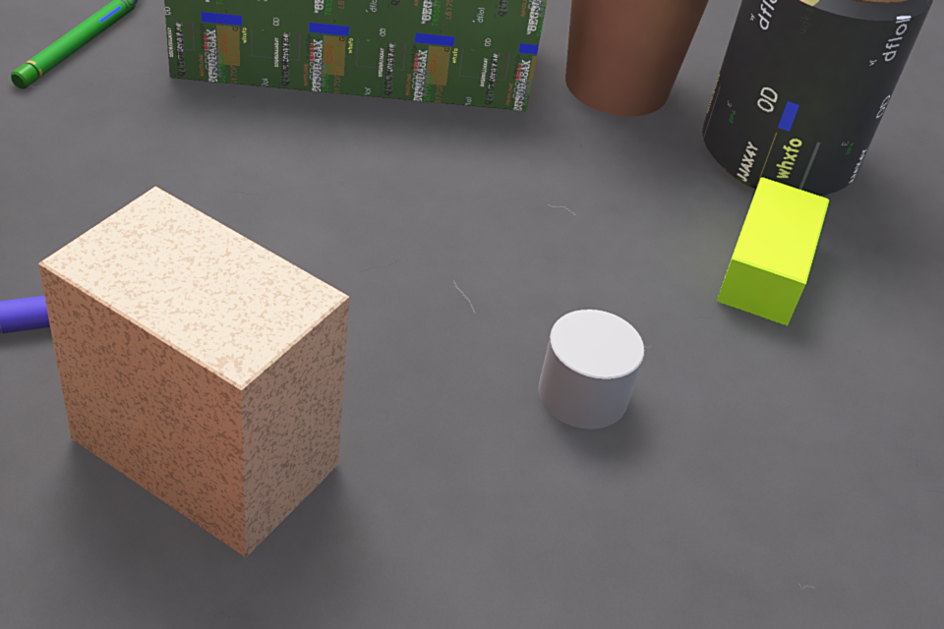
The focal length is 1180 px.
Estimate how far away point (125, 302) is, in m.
0.358
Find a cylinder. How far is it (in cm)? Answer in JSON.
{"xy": [590, 369], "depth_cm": 44.0}
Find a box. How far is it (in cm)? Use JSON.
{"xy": [199, 365], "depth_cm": 34.5}
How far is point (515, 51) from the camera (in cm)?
58.0
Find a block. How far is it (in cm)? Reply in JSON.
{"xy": [774, 252], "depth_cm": 50.7}
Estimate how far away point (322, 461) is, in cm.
41.7
